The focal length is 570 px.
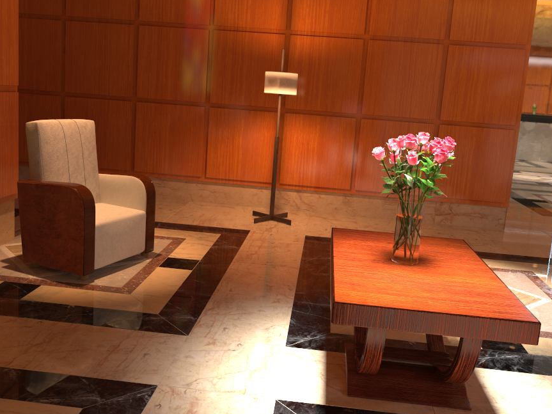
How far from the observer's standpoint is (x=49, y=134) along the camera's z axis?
372 centimetres

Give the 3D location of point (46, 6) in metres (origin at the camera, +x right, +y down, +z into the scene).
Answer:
(-2.44, -2.13, 5.93)

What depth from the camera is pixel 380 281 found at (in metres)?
2.31

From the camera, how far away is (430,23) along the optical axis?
5601 mm

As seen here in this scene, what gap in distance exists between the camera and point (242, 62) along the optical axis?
5.85 meters

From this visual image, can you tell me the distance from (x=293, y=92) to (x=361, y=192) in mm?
1481

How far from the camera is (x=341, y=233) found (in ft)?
10.0

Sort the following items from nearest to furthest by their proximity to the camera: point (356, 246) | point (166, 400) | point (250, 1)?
point (166, 400) → point (356, 246) → point (250, 1)

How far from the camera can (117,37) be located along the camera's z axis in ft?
19.4

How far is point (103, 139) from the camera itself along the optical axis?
20.2 feet

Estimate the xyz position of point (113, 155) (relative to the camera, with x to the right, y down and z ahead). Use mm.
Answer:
(-1777, -568, 6178)

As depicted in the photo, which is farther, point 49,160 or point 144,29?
point 144,29

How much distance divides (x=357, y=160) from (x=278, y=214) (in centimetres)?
103

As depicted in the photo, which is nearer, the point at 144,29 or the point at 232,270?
the point at 232,270

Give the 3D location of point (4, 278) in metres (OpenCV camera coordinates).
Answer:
(-1.69, 0.44, 3.54)

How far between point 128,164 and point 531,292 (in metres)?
4.17

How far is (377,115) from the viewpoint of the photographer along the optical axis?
19.2 ft

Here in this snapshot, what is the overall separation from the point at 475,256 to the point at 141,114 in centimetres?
426

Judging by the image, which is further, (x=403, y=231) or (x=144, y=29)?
(x=144, y=29)

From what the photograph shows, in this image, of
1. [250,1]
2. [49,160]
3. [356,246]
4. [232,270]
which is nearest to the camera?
[356,246]

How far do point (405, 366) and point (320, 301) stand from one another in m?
0.95

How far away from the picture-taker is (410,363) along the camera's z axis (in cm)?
262

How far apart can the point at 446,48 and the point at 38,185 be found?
4097 millimetres
